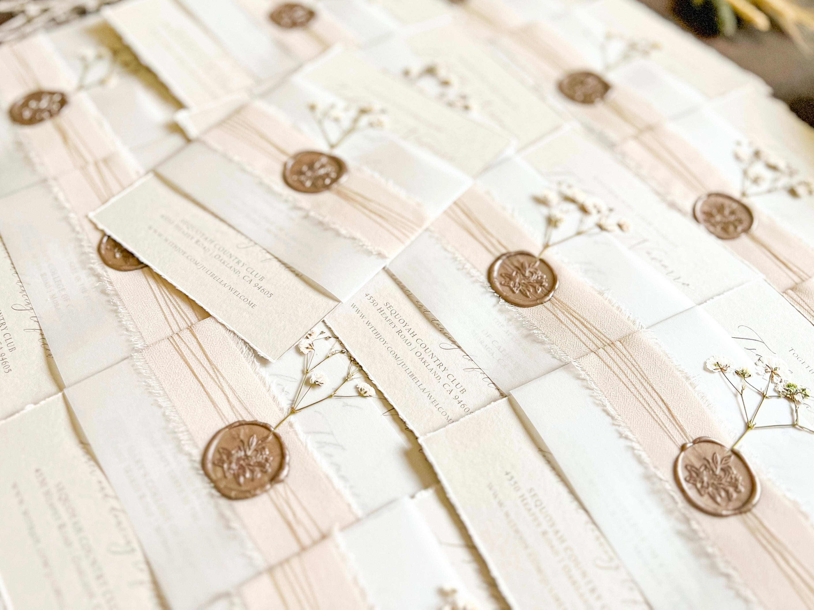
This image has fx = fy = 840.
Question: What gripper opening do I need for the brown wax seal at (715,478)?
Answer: The estimated width of the brown wax seal at (715,478) is 3.0 cm.

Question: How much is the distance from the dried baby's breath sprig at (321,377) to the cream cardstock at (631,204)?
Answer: As the crow flies, the dried baby's breath sprig at (321,377) to the cream cardstock at (631,204) is 14.5 cm.

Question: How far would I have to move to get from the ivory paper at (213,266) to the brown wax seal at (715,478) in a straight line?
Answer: Taking depth into account, the ivory paper at (213,266) and the brown wax seal at (715,478) are 19.5 cm apart.

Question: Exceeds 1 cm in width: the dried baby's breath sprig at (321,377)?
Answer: Yes

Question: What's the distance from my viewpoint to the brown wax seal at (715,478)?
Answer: In camera coordinates, the brown wax seal at (715,478) has a depth of 27.6 cm.

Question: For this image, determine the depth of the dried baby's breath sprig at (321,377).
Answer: Seen from the camera, the dried baby's breath sprig at (321,377) lies at a depth of 30.2 cm.

